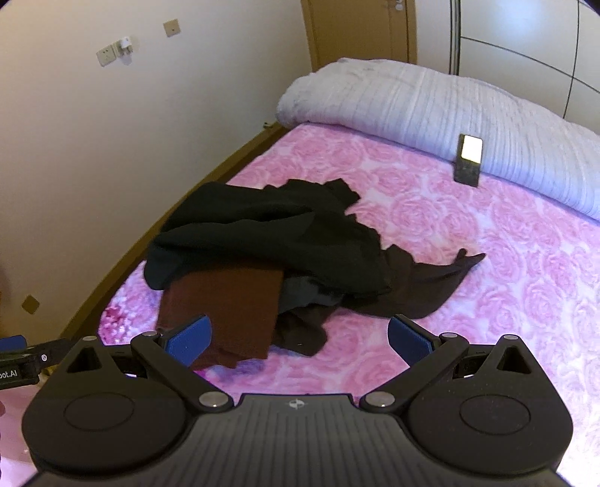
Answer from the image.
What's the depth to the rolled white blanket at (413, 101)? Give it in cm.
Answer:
74
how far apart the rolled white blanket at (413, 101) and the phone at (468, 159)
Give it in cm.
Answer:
26
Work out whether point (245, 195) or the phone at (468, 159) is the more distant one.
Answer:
phone at (468, 159)
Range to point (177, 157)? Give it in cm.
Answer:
143
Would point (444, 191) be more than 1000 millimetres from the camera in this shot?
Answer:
Nope.
